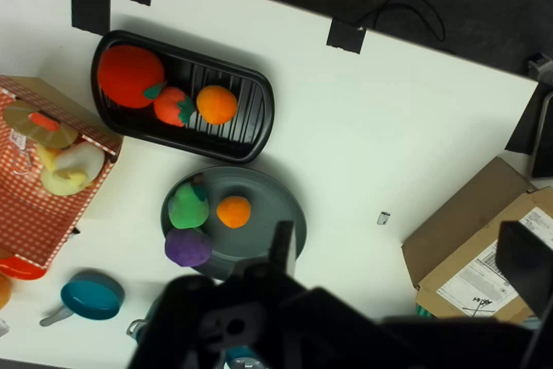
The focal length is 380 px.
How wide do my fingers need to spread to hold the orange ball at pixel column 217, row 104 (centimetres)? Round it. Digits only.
6
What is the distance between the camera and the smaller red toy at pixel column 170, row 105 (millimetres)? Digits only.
535
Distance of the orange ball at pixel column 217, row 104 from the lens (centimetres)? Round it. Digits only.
54
